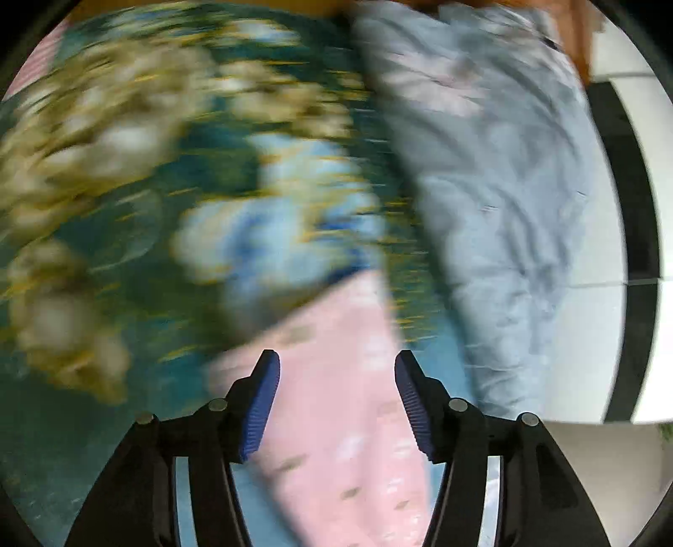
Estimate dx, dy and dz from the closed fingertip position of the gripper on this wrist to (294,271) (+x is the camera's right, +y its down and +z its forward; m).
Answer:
(-0.031, -0.049, 0.062)

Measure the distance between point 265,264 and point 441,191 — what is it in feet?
0.819

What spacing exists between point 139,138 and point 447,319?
0.393 m

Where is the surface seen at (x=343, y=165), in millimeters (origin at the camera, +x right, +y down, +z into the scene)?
(7, -119, 228)

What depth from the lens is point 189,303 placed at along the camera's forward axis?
0.475ft

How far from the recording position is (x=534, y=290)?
15.96 inches

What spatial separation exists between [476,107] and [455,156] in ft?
0.352

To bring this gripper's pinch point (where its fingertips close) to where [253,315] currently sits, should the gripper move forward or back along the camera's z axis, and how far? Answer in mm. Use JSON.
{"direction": "forward", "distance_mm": 40}

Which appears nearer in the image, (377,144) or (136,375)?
(136,375)

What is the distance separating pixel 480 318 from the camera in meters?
0.370

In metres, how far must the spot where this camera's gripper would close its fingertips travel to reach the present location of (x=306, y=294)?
0.078

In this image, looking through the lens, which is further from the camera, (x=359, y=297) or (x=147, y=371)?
(x=359, y=297)

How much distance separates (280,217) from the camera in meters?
0.186

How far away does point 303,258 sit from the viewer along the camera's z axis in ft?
0.647

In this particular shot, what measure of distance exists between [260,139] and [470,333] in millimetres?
394

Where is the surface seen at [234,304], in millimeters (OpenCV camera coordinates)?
(-68, 10, 163)

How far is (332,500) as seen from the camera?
0.197 metres

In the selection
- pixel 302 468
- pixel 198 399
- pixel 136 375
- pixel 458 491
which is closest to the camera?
pixel 458 491

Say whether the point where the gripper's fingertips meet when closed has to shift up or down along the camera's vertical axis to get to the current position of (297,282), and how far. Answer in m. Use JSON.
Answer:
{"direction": "up", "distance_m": 0.040}

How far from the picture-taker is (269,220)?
18.1cm

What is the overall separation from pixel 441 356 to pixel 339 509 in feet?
0.767

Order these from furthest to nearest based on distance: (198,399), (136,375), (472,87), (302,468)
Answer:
1. (472,87)
2. (302,468)
3. (198,399)
4. (136,375)

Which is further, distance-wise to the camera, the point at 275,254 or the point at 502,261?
the point at 502,261

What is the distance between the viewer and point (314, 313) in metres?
0.198

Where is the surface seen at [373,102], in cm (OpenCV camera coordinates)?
(4.7, -24.1, 26.7)

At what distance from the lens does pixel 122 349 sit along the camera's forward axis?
115 mm

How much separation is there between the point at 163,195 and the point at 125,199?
2.8 cm
